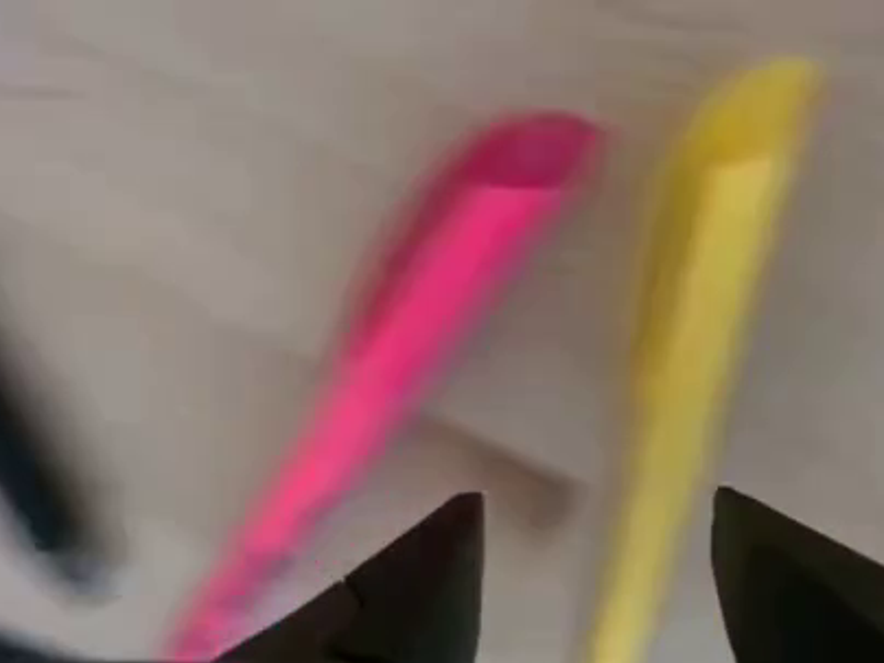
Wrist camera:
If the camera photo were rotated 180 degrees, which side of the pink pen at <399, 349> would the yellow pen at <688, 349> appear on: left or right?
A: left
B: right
A: left
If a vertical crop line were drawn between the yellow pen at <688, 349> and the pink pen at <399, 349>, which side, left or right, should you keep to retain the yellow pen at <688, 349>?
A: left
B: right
B: right
